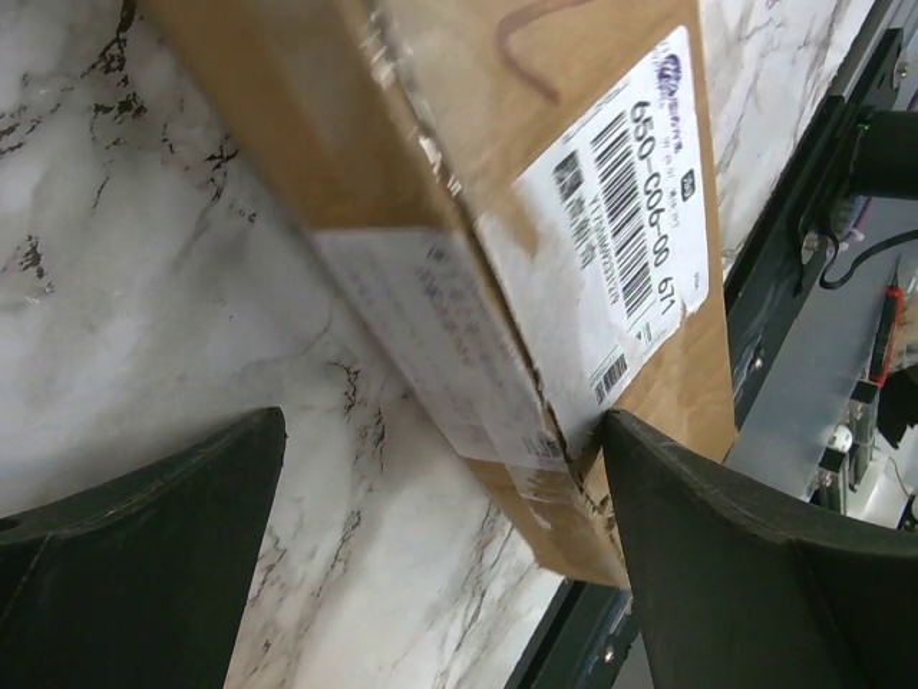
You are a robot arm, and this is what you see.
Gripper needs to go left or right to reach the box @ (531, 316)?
right
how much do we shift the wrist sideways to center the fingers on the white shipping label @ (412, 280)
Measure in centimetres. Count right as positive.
-0.4
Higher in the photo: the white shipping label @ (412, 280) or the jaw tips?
the white shipping label @ (412, 280)
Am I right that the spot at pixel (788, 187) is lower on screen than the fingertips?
no
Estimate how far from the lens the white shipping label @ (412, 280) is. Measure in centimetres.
11.7
